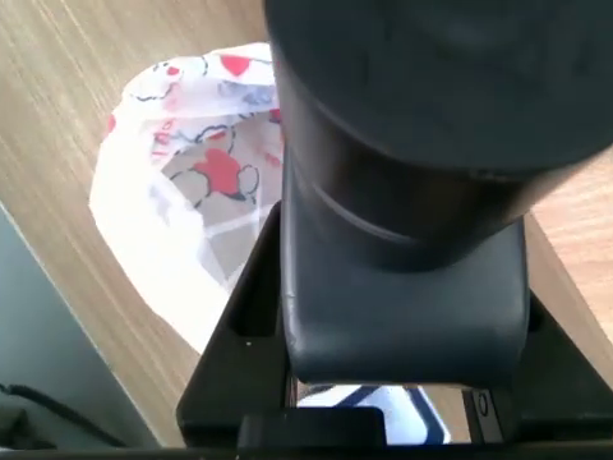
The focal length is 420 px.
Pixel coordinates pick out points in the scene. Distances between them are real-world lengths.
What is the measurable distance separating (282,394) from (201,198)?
0.340 m

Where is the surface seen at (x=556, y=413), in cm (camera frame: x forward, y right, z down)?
(6.7, 4.2, 3.1)

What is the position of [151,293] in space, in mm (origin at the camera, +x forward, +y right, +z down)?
(324, -118, 48)

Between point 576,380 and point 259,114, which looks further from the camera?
point 259,114

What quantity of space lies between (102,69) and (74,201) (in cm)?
12.6

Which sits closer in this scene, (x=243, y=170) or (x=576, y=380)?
(x=576, y=380)

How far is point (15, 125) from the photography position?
364mm

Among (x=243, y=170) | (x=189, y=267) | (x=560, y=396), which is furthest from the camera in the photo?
(x=243, y=170)

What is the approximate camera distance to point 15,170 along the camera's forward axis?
0.359 meters

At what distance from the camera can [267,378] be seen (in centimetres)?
7.6

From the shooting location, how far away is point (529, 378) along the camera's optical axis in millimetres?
73

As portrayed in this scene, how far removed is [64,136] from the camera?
37.4cm

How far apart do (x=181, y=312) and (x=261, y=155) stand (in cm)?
17.8

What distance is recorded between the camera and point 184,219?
364mm

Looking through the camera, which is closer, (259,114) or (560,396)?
(560,396)

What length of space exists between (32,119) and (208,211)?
167 millimetres

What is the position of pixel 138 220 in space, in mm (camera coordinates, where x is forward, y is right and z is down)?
(296, -117, -7)

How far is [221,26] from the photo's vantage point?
43.3cm

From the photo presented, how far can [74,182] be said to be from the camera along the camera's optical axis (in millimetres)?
371

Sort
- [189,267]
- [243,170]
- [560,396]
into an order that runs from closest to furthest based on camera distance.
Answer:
[560,396] < [189,267] < [243,170]

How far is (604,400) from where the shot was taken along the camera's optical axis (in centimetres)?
6.8

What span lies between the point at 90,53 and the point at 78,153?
0.320ft

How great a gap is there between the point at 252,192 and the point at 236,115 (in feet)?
0.249
